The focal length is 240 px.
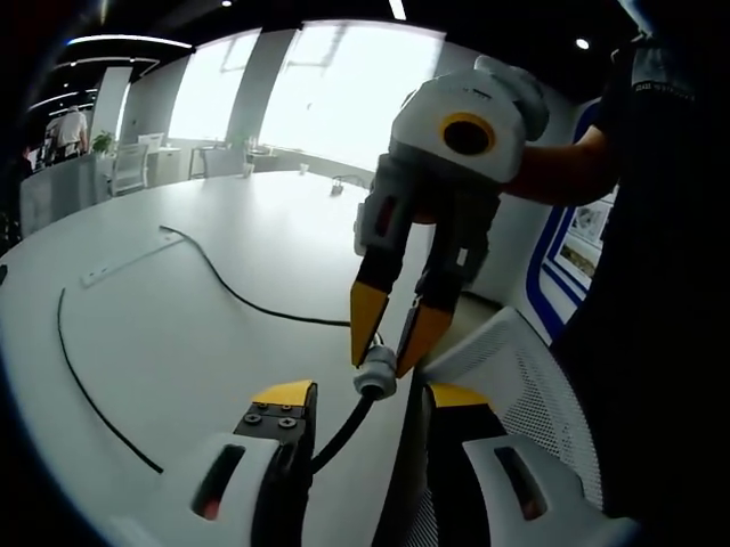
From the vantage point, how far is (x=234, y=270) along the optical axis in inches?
16.87

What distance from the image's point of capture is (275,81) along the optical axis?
2.193 meters

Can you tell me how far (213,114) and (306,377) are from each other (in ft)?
13.781

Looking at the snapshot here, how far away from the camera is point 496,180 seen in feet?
0.390

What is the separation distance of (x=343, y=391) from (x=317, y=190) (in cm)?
130.4

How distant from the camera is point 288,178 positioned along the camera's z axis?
1538 millimetres

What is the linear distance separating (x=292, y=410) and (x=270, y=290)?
1.216ft

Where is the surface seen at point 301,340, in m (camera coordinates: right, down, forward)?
(-0.099, 0.095, 0.338)

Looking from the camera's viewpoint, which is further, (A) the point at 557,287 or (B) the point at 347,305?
(A) the point at 557,287

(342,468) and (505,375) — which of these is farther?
(505,375)

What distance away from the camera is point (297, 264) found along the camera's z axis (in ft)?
1.728

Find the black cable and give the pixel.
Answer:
(343, 432)

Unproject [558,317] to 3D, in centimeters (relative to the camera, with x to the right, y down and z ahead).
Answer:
(140.7, 30.8, 136.5)

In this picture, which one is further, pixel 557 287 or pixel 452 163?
pixel 557 287

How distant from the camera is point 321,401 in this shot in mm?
257

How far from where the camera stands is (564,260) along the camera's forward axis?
57.04 inches

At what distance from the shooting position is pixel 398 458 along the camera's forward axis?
22.6cm

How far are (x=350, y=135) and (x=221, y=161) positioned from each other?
1.549 m
